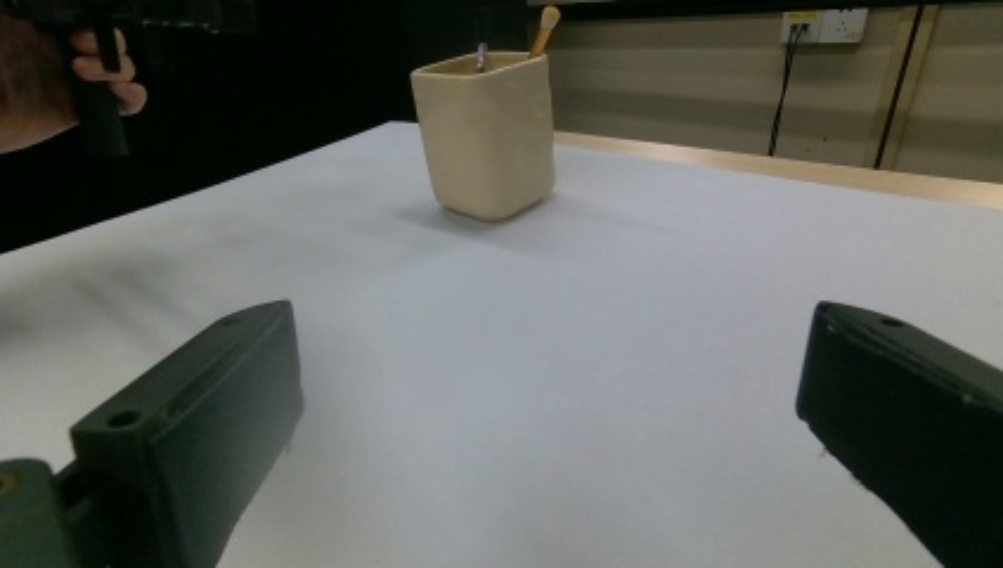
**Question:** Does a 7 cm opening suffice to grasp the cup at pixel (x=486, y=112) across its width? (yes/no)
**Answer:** no

